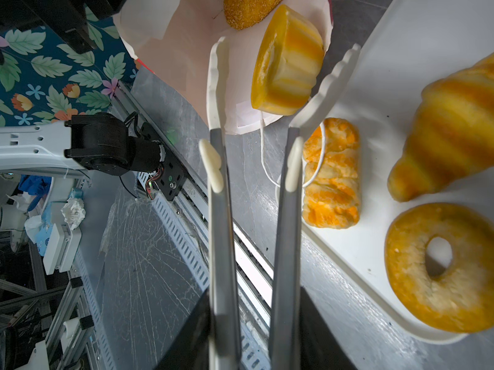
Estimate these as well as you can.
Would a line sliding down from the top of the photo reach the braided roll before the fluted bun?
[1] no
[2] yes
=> [1] no
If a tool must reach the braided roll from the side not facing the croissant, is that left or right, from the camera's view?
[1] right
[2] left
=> [2] left
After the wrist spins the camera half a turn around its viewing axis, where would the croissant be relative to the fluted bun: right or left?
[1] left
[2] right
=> [1] left
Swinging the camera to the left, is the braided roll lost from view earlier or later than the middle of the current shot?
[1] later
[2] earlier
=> [2] earlier
